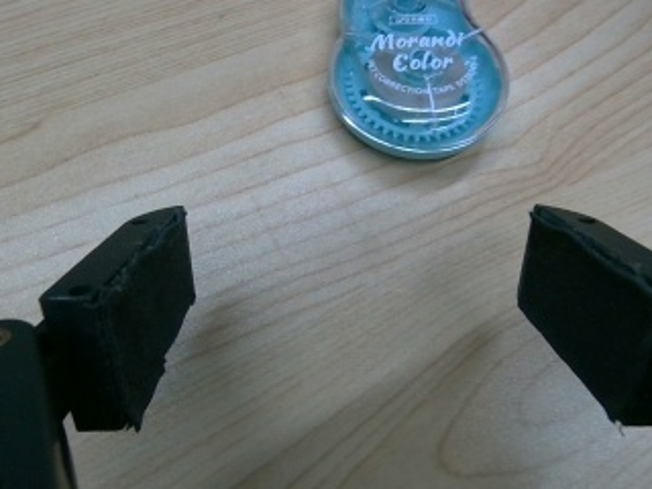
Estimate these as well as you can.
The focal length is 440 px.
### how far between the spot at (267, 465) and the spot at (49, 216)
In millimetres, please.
85

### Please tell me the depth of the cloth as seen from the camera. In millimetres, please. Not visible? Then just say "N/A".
N/A

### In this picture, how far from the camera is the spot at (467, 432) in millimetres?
101

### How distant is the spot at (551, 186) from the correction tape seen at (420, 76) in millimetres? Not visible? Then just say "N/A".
49

